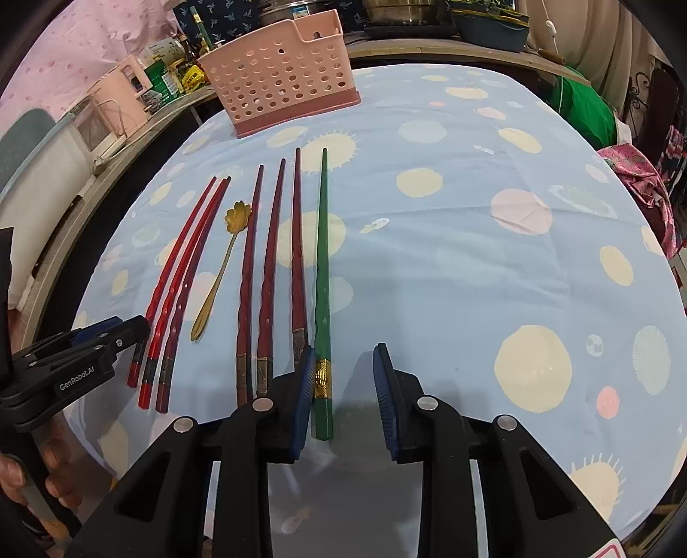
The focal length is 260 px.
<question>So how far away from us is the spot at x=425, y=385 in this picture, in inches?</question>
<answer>around 4.5 inches</answer>
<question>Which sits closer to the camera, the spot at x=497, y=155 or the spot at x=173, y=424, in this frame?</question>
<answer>the spot at x=173, y=424</answer>
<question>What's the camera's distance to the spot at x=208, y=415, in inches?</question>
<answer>around 5.0 inches</answer>
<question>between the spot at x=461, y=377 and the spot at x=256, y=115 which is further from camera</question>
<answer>the spot at x=256, y=115</answer>
